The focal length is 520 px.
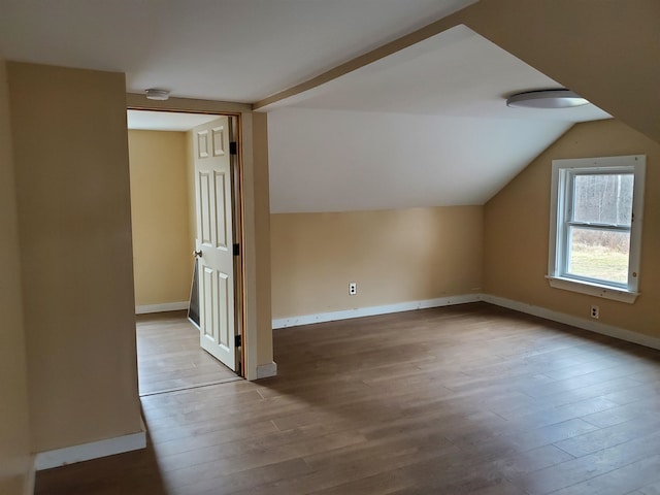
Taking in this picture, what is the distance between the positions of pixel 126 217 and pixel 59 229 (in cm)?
34

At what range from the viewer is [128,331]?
2.94 meters

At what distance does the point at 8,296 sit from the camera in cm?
222

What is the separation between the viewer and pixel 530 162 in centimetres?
580

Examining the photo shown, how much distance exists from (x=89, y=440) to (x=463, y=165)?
425 cm

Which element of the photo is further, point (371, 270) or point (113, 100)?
point (371, 270)

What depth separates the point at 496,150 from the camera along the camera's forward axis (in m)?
5.37

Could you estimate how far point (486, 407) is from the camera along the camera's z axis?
11.4 ft

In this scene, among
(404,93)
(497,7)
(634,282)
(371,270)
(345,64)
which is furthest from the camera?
(371,270)

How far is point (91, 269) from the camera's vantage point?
281 centimetres

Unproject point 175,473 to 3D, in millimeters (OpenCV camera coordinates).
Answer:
(-807, 1184, 2717)

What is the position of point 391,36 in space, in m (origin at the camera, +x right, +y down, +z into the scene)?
(0.25, -0.87, 2.14)

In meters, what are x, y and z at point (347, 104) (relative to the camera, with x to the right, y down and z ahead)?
(0.13, -1.09, 3.96)

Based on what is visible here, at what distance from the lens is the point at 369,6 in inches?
70.1

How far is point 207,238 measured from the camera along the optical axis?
4.46 metres

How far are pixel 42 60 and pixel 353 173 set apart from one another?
300 centimetres

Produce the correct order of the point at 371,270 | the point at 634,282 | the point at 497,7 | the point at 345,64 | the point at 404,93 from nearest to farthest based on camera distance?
the point at 497,7 < the point at 345,64 < the point at 404,93 < the point at 634,282 < the point at 371,270

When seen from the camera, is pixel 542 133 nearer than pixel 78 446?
No

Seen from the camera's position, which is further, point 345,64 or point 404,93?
point 404,93

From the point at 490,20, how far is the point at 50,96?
2.18 metres

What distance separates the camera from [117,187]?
283cm

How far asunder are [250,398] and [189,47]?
93.2 inches

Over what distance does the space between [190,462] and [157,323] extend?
3055 mm
